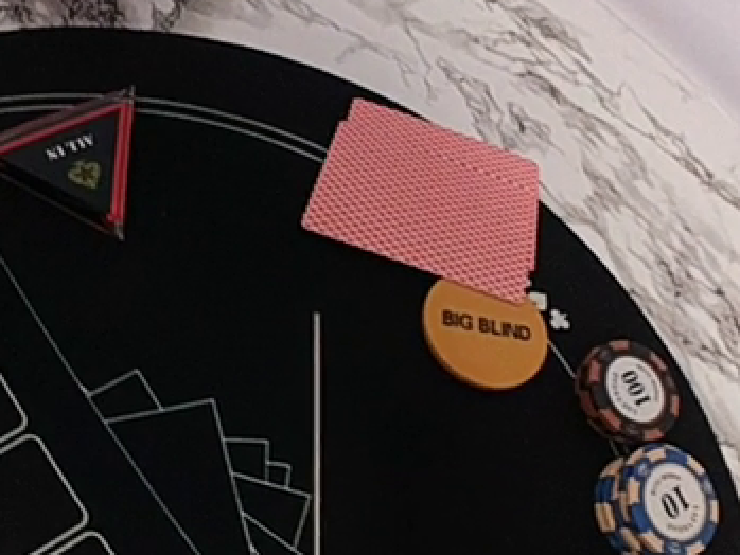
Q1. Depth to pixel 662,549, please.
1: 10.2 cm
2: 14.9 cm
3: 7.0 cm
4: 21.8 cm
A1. 4: 21.8 cm

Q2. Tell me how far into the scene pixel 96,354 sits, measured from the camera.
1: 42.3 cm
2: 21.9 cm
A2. 2: 21.9 cm

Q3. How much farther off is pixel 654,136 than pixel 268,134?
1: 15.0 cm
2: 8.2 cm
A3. 2: 8.2 cm

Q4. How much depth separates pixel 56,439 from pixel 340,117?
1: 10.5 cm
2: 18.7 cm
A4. 1: 10.5 cm

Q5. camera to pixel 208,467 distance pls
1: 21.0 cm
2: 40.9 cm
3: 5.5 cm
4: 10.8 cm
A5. 1: 21.0 cm

